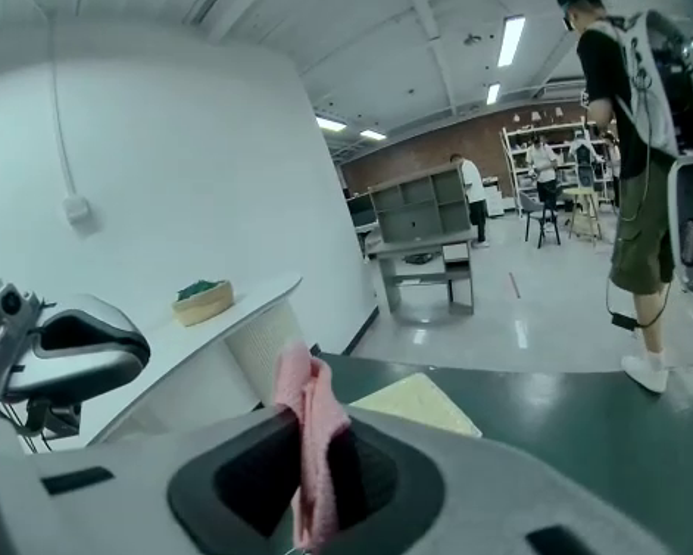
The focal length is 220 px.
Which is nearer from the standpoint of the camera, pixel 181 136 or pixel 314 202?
pixel 181 136

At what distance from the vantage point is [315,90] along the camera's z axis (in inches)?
99.15

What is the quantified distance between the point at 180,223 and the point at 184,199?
12.5 cm

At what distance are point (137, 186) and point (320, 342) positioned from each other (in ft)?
4.871

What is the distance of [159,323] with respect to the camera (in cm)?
73.0

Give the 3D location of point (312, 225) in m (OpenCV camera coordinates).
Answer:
(-0.254, -0.399, 1.676)

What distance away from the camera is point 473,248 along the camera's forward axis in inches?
140.50

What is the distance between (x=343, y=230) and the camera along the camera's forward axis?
2.054 metres

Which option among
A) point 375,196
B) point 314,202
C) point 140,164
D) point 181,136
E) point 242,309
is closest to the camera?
point 242,309

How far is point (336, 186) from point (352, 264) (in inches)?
29.64

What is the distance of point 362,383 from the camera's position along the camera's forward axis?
120.2cm

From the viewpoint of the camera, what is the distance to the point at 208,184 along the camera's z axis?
0.980 metres

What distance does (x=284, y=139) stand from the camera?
1.504 m

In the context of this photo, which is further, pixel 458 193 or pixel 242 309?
pixel 458 193

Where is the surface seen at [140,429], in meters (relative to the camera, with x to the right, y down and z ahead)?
(-0.851, 0.641, 0.567)

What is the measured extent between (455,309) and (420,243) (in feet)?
2.416

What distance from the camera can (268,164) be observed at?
1350 millimetres

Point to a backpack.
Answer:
(645, 83)
